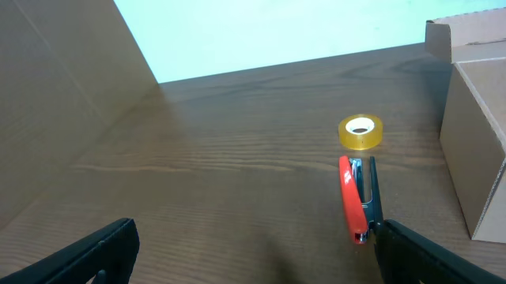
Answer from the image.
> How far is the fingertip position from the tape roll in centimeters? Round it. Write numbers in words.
twenty-nine centimetres
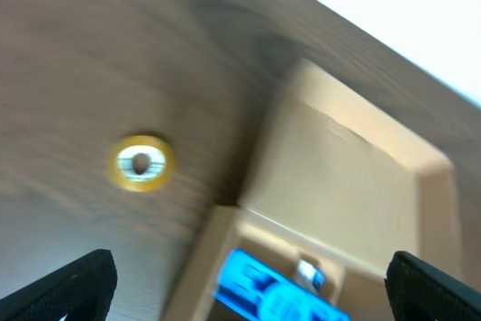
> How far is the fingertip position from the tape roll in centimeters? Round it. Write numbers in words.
twenty-two centimetres
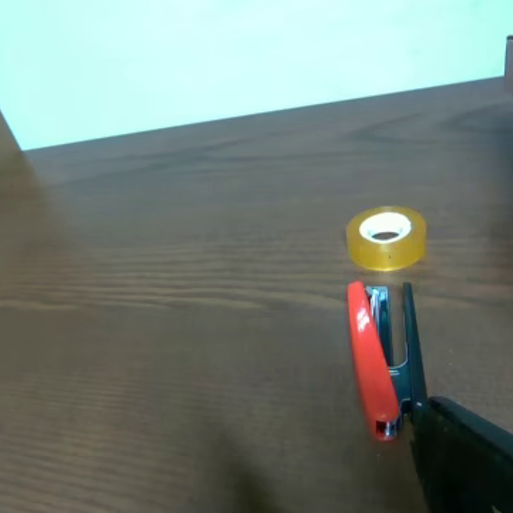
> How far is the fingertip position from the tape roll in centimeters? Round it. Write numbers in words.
twenty-nine centimetres
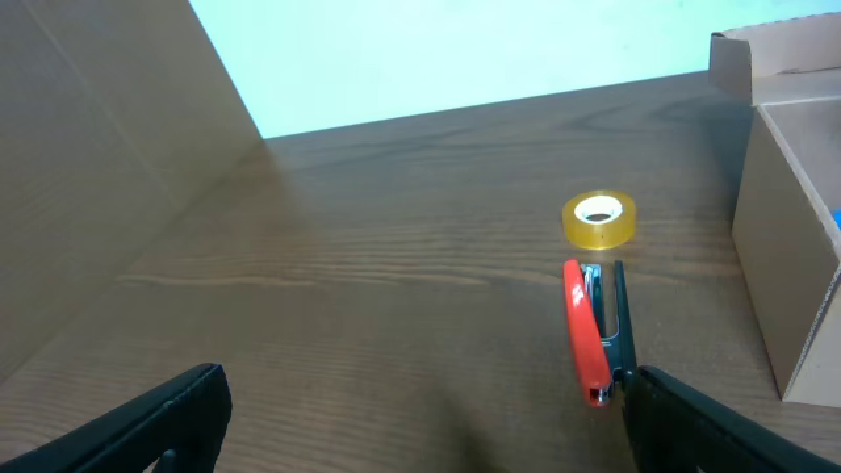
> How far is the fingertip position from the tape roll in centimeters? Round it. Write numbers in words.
twenty-nine centimetres
